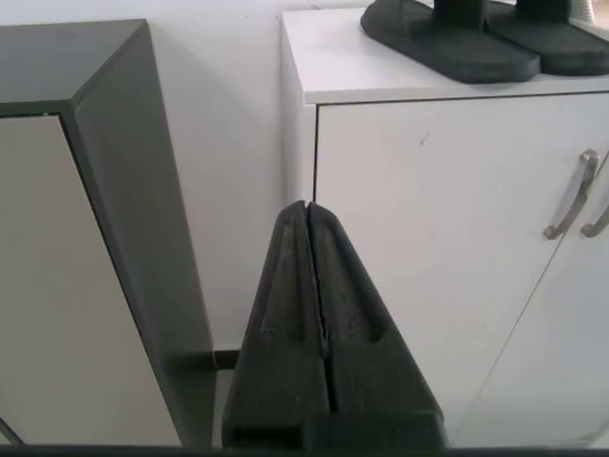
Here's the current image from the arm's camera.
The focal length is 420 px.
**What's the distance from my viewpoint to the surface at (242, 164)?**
36.6cm

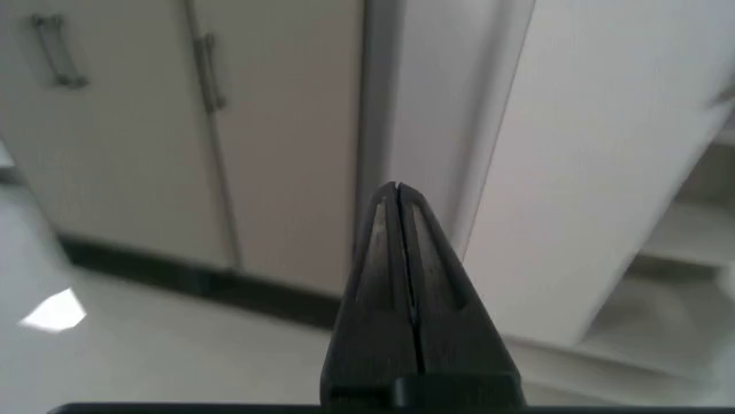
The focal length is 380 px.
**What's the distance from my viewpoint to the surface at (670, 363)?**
44.5cm

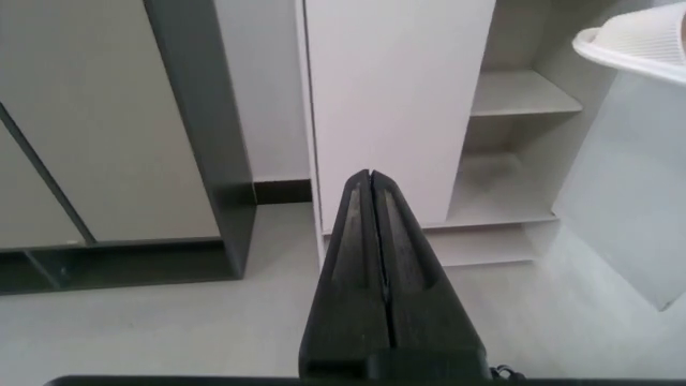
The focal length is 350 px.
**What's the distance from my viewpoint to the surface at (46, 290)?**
44.6cm

